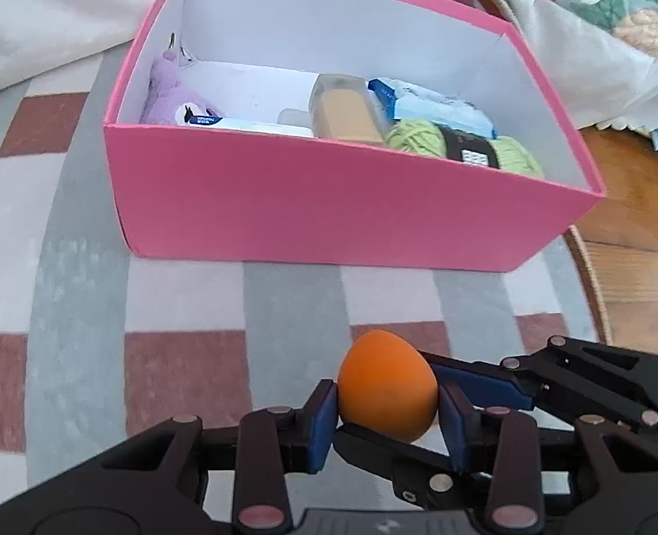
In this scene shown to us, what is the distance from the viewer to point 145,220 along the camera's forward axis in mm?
219

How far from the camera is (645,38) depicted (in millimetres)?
316

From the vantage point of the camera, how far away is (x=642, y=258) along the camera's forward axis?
41.5cm

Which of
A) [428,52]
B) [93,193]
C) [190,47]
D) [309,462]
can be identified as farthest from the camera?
[428,52]

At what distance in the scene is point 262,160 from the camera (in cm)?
18.9

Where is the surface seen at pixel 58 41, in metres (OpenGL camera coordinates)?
(-0.241, 0.195, -0.280)

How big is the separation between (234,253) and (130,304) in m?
0.07

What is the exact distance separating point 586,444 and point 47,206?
315 mm

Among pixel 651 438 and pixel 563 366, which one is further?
pixel 563 366

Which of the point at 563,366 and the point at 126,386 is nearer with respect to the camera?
the point at 563,366

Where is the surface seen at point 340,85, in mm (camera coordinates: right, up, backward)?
(5, 124, -277)

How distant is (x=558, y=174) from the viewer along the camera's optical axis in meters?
0.28

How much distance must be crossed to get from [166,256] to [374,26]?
256mm

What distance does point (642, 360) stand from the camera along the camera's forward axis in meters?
0.14

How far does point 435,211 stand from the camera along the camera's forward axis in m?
0.24

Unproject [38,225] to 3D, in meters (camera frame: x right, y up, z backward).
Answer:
(-0.197, 0.031, -0.242)

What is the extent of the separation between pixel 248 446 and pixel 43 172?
28.3 centimetres

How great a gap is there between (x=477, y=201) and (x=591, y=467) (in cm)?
18.7

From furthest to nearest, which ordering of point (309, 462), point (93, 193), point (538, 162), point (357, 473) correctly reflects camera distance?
point (538, 162)
point (93, 193)
point (357, 473)
point (309, 462)

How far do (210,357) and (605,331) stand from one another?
333mm

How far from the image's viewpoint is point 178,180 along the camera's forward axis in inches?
7.66

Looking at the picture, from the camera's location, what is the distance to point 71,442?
0.627ft

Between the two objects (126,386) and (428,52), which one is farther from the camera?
(428,52)
